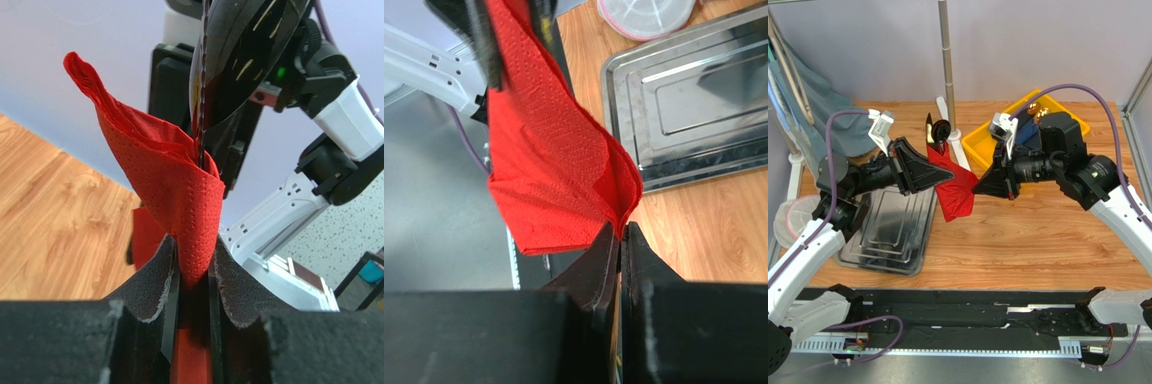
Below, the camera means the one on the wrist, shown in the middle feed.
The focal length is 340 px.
[request] How far from the camera would you say point (572, 284) is?
[A] 12.4cm
[B] 27.7cm
[C] 8.3cm
[D] 18.5cm
[reply] C
[request] Say how far point (555, 27) is from point (483, 201).
[A] 151.9cm
[B] 18.1cm
[C] 36.8cm
[D] 74.8cm
[reply] C
[request] What's the camera's distance to point (478, 112)?
[A] 14.8cm
[B] 89.2cm
[C] 49.0cm
[D] 26.9cm
[reply] C
[request] Point (483, 201) vs point (433, 105): is the first one nearer the camera?
[A] No
[B] Yes
[reply] B
[request] If I'm looking through this camera, how far away is point (397, 109)?
[A] 84.2cm
[B] 35.3cm
[C] 54.5cm
[D] 130.2cm
[reply] A
[request] Say whether point (555, 27) sits closer to the lens than point (696, 205) does.
[A] Yes
[B] No
[reply] B
